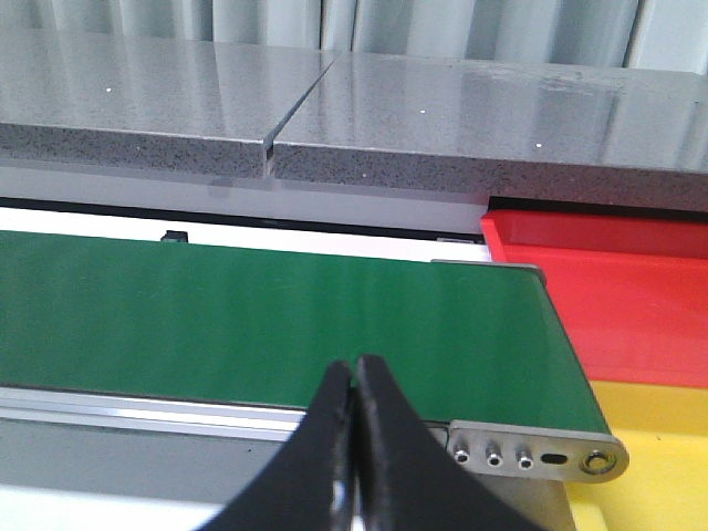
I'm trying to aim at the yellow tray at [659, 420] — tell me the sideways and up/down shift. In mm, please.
187 mm right and 146 mm down
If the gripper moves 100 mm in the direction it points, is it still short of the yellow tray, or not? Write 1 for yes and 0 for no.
1
